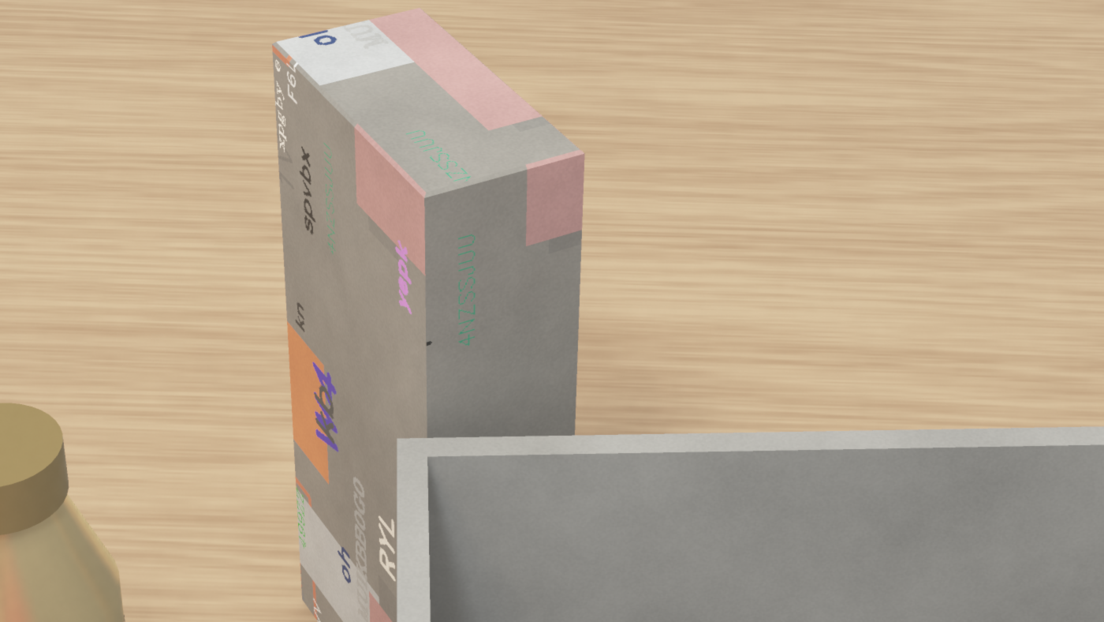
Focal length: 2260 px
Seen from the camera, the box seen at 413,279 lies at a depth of 20 inches.
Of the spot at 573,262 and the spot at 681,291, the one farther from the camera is the spot at 681,291.
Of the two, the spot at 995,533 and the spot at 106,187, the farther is the spot at 106,187.
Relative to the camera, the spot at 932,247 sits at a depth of 32 inches.
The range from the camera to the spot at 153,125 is 34 inches.
